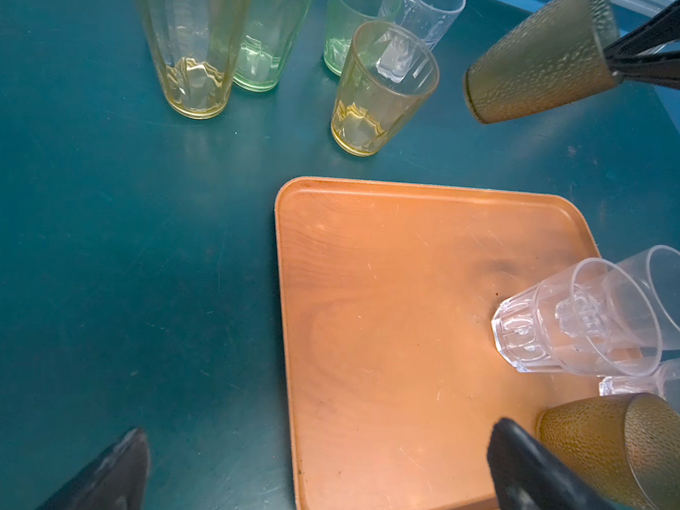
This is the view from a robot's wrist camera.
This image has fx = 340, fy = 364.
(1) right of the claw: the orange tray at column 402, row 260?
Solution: yes
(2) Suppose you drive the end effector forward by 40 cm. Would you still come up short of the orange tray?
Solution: no
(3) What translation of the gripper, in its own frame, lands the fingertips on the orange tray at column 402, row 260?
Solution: right 8.4 cm, then down 6.9 cm, then forward 21.6 cm
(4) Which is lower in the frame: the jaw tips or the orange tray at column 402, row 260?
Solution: the jaw tips
